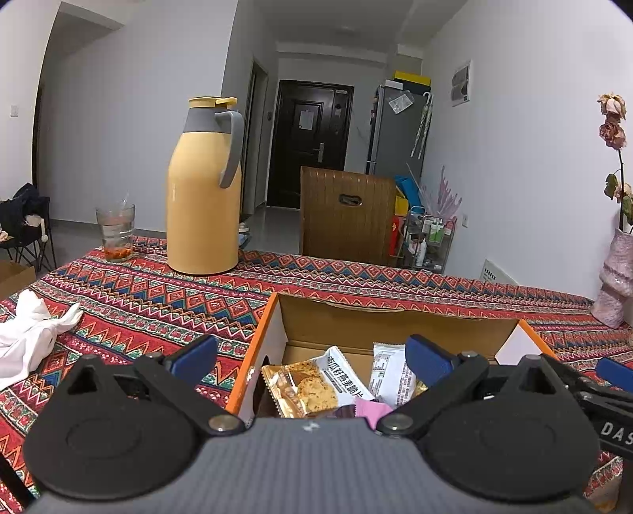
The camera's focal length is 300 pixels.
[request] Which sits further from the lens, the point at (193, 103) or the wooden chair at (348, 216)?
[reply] The wooden chair at (348, 216), by depth.
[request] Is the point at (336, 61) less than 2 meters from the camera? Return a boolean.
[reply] false
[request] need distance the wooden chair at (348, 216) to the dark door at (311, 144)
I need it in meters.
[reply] ~3.73 meters
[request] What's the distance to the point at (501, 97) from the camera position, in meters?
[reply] Roughly 1.23 meters from the viewpoint.
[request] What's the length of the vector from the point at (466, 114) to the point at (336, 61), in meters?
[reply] About 3.00 meters apart.
